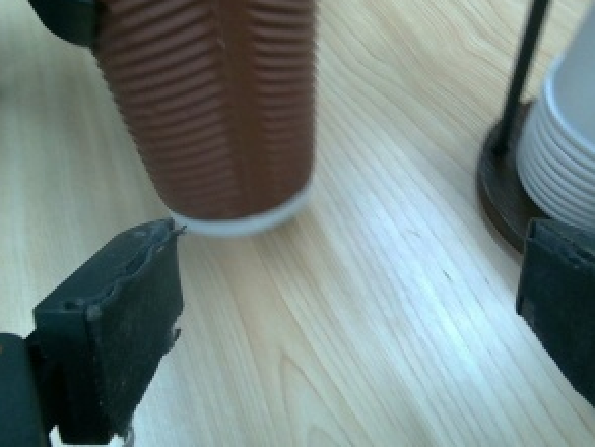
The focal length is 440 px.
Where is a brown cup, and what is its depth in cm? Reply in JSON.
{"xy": [206, 47], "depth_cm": 11.5}
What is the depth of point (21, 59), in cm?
33.0
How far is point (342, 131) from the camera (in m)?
0.250
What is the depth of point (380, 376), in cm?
17.8
